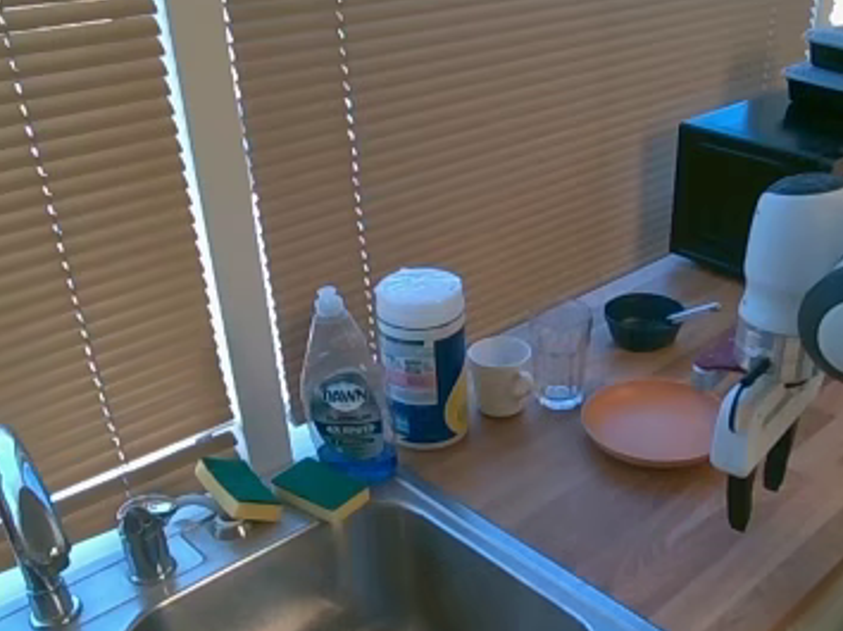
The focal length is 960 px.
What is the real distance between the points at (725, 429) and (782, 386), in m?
0.074
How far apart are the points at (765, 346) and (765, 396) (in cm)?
4.6
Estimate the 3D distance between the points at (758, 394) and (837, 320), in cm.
14.2
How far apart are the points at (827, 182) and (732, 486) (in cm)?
30.3
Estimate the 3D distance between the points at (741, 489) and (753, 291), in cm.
19.8
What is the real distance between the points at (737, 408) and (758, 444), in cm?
5.7
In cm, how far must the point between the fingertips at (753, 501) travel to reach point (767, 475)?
4.1
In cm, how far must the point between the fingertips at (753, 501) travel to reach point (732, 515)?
5.0
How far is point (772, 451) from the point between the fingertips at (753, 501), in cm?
5.7
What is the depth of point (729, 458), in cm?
87.0
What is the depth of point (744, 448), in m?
0.859
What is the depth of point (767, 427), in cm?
89.2
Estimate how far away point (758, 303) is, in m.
0.859
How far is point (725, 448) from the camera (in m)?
0.870
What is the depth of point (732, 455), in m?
0.868
